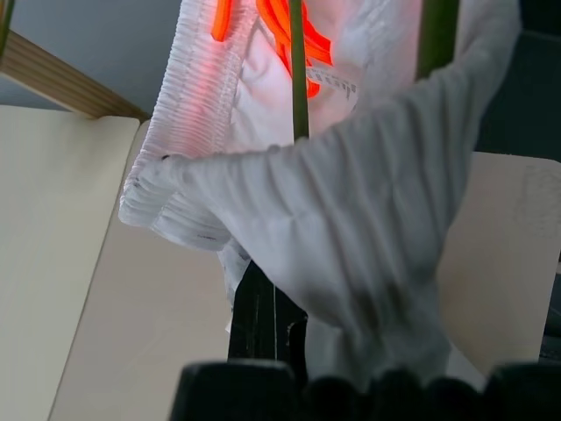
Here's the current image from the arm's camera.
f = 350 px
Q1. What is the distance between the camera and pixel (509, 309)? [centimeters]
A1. Its depth is about 23.3 cm.

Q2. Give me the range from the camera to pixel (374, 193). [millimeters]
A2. About 67 mm from the camera.

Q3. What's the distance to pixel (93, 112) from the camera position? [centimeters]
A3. Looks like 46.4 cm.

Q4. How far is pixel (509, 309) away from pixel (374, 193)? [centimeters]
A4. Roughly 22.8 cm.

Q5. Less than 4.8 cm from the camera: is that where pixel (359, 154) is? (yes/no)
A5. No

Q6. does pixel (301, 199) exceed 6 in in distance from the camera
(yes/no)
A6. No

